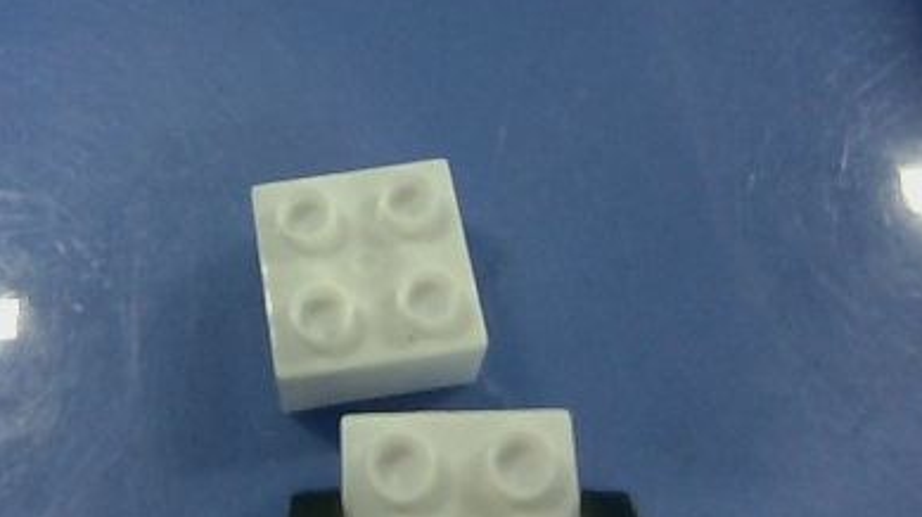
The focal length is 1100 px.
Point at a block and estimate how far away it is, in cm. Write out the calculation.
Position in the image: (370, 300)
Edges: (352, 172), (387, 395)
Size in the image = sqrt((387 - 352)^2 + (395 - 172)^2) = 226 px
Actual size ≈ 3.5 cm
Depth = focal length * actual size / size in the image = 1100 * 3.5 / 226 = 17.0 cm
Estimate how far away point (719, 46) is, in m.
0.210
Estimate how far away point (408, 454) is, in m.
0.144
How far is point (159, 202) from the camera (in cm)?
19.1
